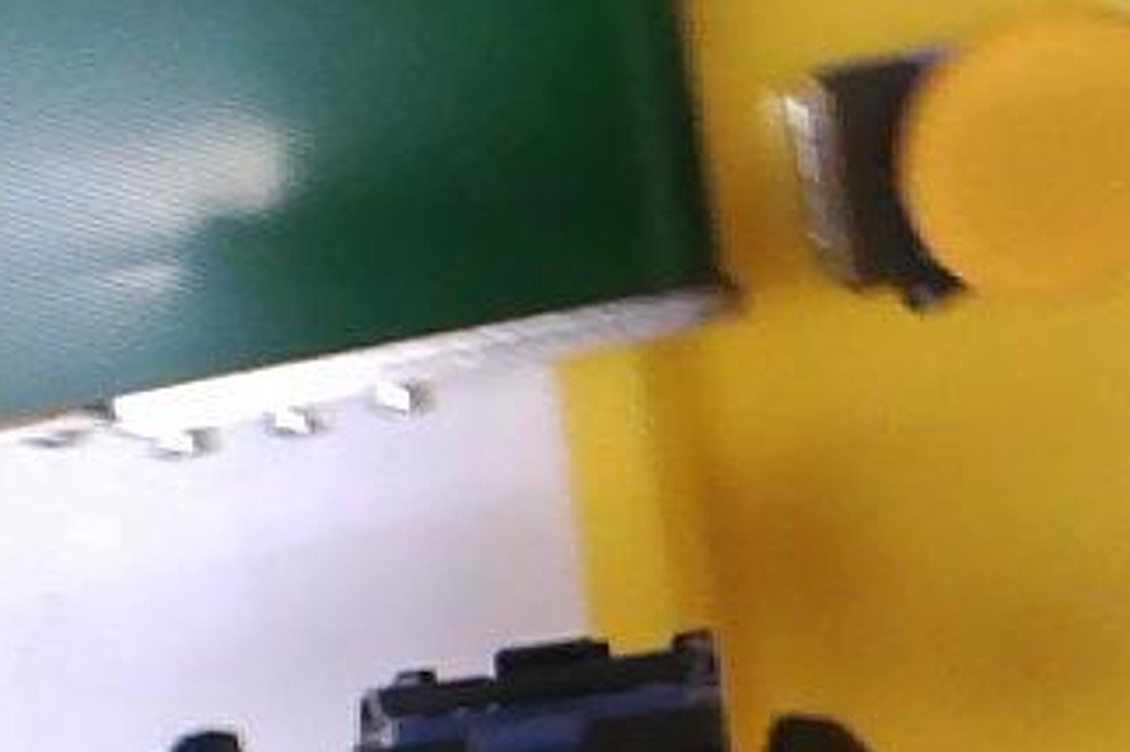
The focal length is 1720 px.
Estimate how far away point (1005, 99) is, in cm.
21.7
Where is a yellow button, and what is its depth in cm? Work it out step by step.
Location: (1054, 138)
Edges: (994, 28), (1116, 272)
Span in the image = √((1116 - 994)² + (272 - 28)²) = 273 px
Real span ≈ 3.4 cm
Depth = focal length × real span / span in the image = 1720 × 3.4 / 273 = 21.4 cm
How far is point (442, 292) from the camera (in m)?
0.220
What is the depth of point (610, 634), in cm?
26.6
